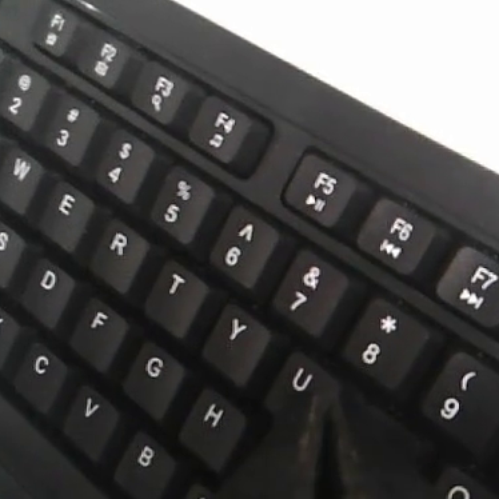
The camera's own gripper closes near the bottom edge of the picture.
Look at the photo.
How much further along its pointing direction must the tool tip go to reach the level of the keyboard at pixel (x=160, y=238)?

51 mm

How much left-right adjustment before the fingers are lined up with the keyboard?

left 39 mm

